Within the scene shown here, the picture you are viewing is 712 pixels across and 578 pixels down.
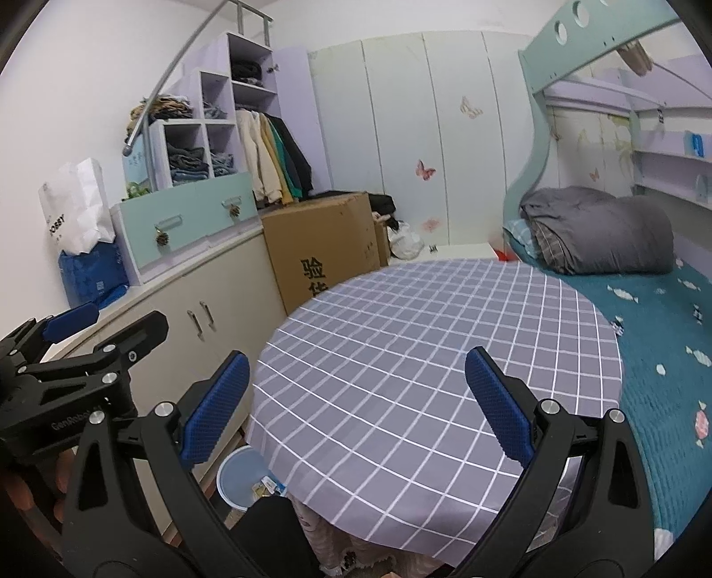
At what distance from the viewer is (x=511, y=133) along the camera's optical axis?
1343 millimetres

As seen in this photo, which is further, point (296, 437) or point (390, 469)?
point (296, 437)

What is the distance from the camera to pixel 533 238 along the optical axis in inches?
49.96

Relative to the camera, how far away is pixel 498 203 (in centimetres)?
154.7

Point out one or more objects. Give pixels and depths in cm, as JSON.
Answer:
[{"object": "grey checked tablecloth", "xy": [426, 355], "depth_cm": 34.7}]

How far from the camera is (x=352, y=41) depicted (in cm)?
133.1

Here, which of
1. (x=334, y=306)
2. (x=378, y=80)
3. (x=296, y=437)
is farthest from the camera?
(x=378, y=80)

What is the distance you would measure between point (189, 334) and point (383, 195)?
4.309 ft

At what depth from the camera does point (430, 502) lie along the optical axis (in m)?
0.161

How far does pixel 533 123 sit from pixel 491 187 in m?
0.540

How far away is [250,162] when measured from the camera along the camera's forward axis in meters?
1.247

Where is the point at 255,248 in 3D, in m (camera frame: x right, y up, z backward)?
(-0.471, 0.115, -1.200)

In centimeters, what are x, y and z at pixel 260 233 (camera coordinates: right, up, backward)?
(-46.5, 19.4, -124.4)

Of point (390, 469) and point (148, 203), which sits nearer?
point (390, 469)

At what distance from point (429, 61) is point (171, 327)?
75.56 inches

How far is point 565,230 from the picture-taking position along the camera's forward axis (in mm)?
946

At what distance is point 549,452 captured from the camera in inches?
1.81

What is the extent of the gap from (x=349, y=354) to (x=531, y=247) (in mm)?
1308
